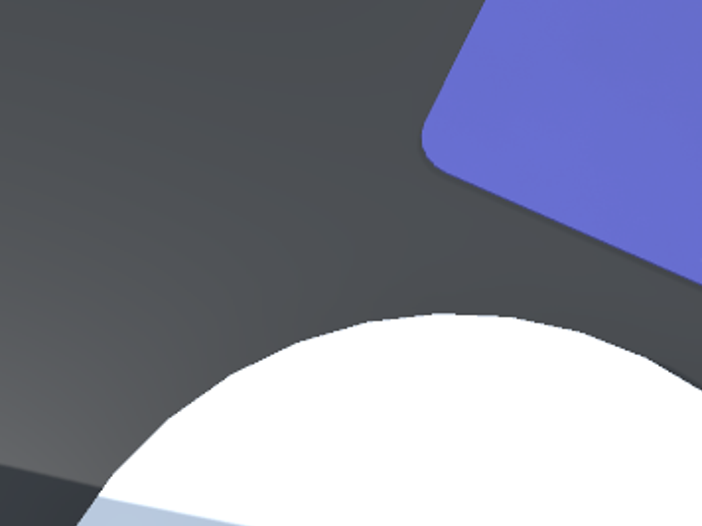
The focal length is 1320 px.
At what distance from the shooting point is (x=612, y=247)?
0.302m

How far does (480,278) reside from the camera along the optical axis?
0.298m

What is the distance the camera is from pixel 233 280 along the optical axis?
29.5cm

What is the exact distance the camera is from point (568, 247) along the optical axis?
30.2 centimetres

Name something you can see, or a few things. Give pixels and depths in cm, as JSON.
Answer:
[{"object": "plate", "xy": [407, 501], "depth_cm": 27.3}]

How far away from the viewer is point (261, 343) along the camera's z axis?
0.951ft

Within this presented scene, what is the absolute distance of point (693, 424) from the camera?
0.270 meters
